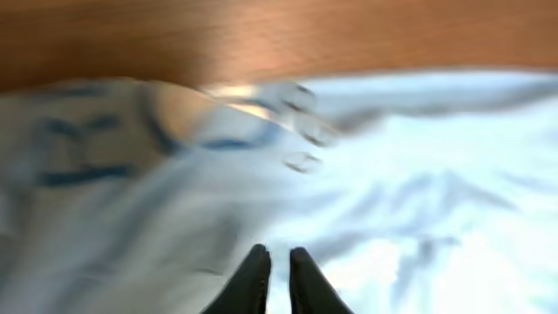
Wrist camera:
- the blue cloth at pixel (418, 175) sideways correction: right by 89 millimetres
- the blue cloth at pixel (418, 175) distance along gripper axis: 87 millimetres
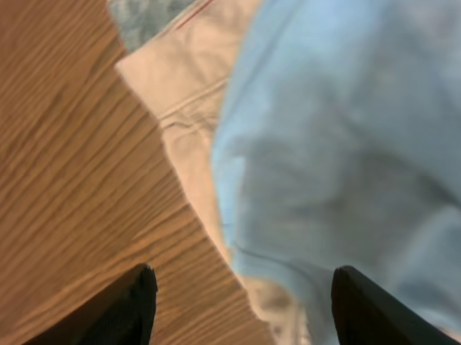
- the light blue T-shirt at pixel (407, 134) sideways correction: right by 83 millimetres
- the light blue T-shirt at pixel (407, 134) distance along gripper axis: 85 millimetres
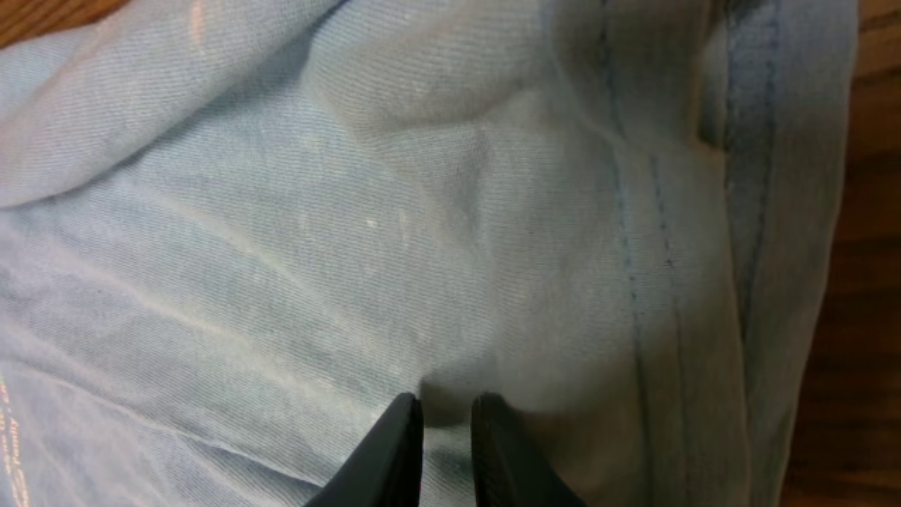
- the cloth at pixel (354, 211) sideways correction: left by 20 millimetres
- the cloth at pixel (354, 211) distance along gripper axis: 21 millimetres
